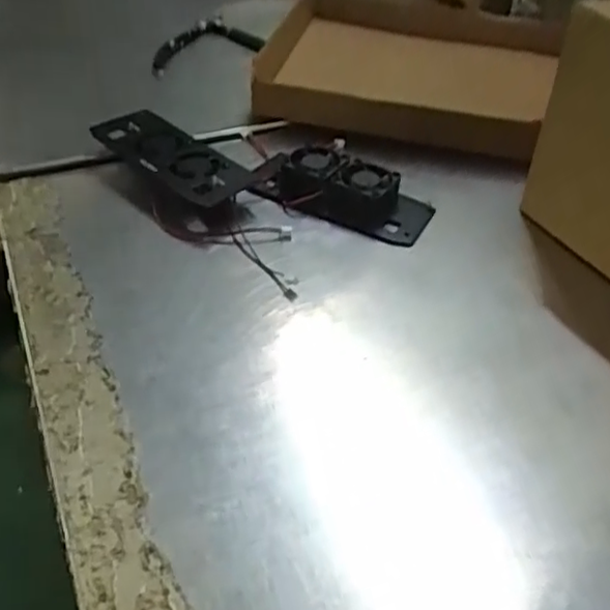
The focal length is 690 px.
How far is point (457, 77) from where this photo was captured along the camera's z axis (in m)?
0.662

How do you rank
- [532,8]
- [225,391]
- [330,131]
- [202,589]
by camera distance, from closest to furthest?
[202,589] → [225,391] → [330,131] → [532,8]

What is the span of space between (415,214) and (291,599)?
0.960 feet

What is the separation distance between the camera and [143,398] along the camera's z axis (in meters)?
0.370

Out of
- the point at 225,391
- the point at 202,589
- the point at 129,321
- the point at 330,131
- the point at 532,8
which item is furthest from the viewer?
the point at 532,8

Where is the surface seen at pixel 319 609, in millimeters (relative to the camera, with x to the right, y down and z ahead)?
(6, 126, 288)

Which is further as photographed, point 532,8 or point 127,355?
point 532,8

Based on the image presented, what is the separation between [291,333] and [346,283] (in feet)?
0.185

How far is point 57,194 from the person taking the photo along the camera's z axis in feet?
1.675

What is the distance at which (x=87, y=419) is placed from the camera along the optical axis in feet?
1.178

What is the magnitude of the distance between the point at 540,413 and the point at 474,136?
248mm

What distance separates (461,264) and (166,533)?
0.815 feet

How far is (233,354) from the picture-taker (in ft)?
1.291

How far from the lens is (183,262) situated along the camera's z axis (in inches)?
18.01

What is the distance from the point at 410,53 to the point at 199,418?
0.458 m

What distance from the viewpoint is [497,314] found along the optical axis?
1.390 ft

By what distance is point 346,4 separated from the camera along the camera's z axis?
756 mm

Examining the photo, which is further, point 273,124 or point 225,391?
point 273,124

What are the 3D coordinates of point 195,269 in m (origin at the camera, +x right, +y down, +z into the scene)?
(-0.071, -0.023, 0.452)

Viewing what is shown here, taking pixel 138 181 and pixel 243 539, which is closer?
pixel 243 539

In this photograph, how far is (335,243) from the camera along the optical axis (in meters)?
0.472

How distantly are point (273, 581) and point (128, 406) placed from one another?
0.124 metres

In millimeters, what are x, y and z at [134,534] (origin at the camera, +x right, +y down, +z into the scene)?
(-76, 102, 312)
